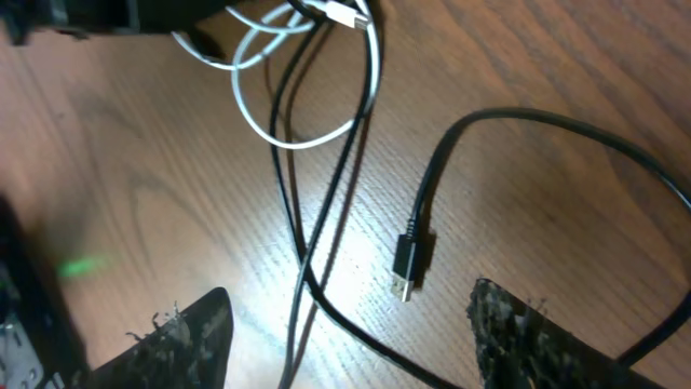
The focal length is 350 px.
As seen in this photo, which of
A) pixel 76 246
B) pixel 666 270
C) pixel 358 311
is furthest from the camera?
pixel 76 246

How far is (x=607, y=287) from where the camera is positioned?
0.15 metres

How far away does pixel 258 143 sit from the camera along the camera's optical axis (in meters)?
0.23

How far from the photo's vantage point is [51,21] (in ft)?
0.46

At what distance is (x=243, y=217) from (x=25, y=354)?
24.8cm

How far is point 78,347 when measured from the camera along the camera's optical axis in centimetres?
31.8

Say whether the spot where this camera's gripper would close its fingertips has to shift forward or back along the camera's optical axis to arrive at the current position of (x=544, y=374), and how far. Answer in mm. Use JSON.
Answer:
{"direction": "back", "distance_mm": 27}

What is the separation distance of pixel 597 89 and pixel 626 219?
0.06m

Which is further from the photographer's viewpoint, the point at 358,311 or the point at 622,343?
the point at 358,311

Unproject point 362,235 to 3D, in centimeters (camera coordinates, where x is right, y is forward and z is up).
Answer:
(1.1, 20.1, -2.4)

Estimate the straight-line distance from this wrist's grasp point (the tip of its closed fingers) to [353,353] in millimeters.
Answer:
126

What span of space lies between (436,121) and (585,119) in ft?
0.21

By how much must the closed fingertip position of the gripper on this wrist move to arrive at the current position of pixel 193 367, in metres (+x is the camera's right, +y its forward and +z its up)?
(-0.035, -0.012, -0.007)

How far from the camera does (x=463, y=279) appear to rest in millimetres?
179

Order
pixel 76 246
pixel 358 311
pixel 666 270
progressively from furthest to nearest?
pixel 76 246, pixel 358 311, pixel 666 270

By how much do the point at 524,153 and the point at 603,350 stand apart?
0.10 meters

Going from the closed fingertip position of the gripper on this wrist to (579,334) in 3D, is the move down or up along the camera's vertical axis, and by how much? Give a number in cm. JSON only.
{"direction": "down", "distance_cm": 3.0}

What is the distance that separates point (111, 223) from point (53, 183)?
0.09 m

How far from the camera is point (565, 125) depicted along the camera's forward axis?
0.16m

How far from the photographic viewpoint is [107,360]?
302 mm

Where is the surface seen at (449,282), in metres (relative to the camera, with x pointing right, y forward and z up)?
(0.056, 0.182, -0.047)

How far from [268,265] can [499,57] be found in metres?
0.18

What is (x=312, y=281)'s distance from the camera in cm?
21.5

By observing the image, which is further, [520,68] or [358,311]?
[358,311]

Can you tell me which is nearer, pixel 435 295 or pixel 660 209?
pixel 660 209

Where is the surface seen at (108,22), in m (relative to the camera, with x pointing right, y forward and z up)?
(-0.096, 0.143, 0.070)

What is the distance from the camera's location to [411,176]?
0.618ft
